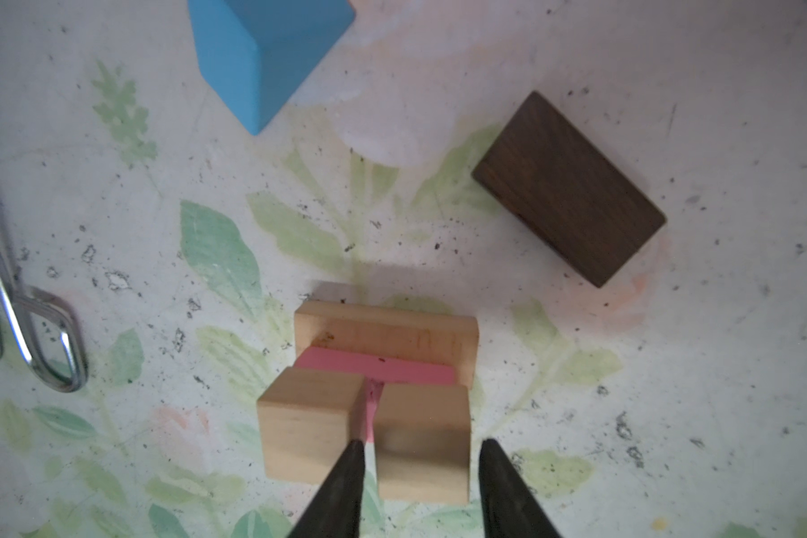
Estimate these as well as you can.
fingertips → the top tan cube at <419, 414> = 0.5in
